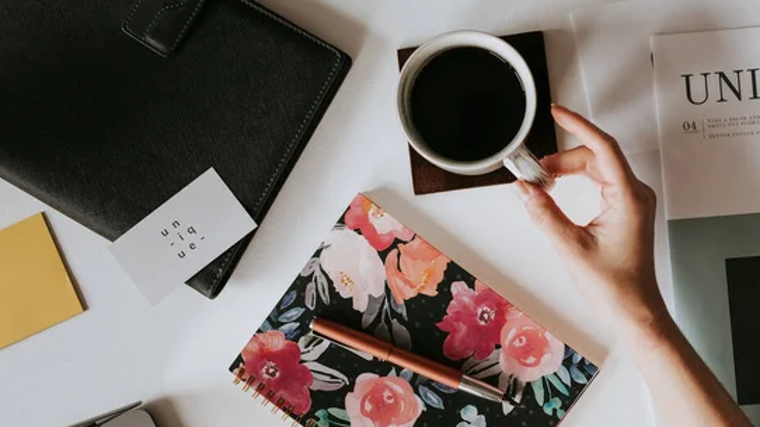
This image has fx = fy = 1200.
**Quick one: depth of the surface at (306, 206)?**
820 millimeters

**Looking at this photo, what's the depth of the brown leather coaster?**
789 millimeters

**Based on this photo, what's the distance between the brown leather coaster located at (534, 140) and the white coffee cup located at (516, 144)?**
66 millimeters

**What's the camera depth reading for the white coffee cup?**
726 millimeters

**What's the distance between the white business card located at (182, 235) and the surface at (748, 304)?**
377 millimeters

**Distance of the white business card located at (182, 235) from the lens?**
805 millimeters

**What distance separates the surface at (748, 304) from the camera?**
782 millimeters

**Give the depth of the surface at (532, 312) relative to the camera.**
806 millimeters

